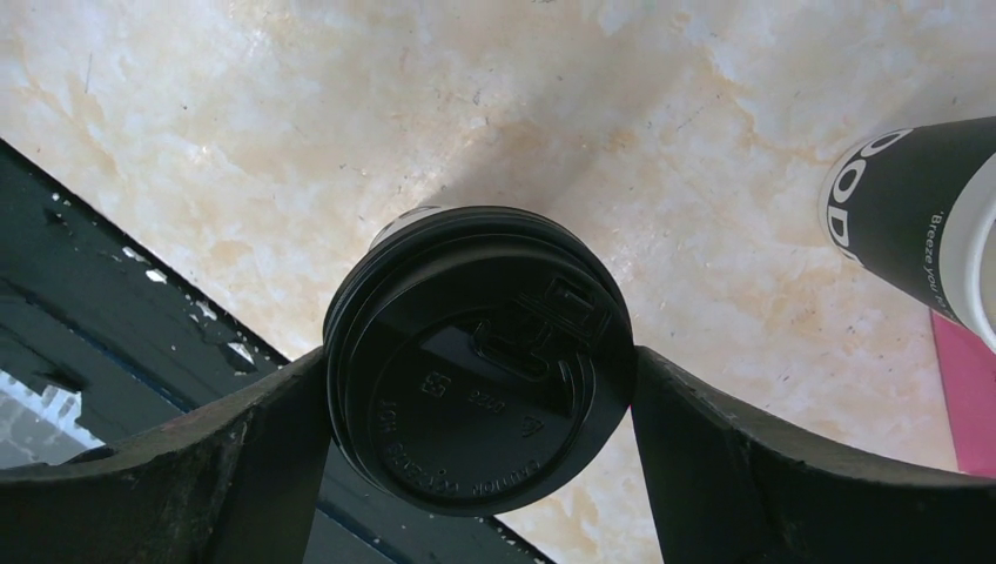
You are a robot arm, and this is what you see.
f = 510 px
How far do I need to slide sideways to line up with the cup at (907, 199)? In inches, please. Digits only. Positive means right.
5.9
how far from the black lid are the gripper tips right now
In inches, please. Digits only.
1.0
What is the forward (approach-axis) distance from the jaw tips to the cup at (907, 199)? In inches, please. Digits only.
2.3
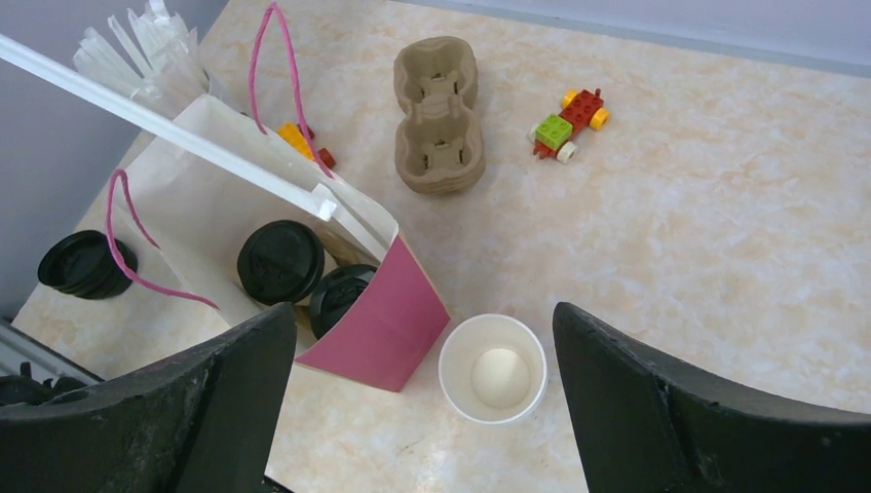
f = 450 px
How far do I need to slide sideways to line up with the black lid at (279, 264)? In inches, please. Digits only. Count right as positive.
-5.9
how far from the unlidded cup at (491, 358) are the gripper tips right now
In inches, please. Digits only.
13.3
What is the forward (approach-axis) distance from the jaw tips to the black lid at (279, 264)? In inches, please. Digits only.
7.6
